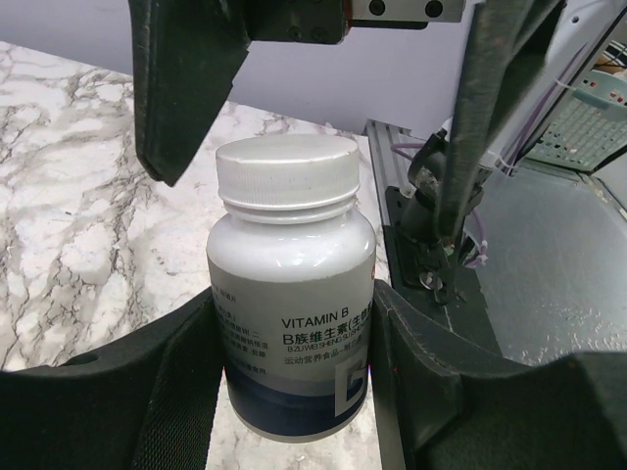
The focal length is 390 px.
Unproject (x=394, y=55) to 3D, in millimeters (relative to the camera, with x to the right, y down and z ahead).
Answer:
(134, -321, 663)

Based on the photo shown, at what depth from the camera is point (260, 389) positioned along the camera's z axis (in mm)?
108

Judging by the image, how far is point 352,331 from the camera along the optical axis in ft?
0.353

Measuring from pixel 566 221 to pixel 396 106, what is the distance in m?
0.381

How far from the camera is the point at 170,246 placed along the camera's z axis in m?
0.415

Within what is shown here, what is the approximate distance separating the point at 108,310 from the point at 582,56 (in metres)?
0.782

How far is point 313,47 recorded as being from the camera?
0.654 meters

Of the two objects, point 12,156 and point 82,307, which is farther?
point 12,156

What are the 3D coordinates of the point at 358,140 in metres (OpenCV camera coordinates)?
(0.074, -0.181, 0.697)

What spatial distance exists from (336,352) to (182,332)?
41 mm

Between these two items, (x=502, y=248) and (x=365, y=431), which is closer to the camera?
(x=365, y=431)

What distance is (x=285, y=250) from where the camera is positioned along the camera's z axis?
0.312 ft

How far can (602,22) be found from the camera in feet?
1.965

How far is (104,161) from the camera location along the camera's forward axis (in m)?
0.480

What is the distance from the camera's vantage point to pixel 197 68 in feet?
0.397

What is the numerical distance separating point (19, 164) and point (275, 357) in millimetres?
486

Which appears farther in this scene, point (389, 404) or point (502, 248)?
point (502, 248)

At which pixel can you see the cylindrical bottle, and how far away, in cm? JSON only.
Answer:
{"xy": [292, 295], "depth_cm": 9.6}
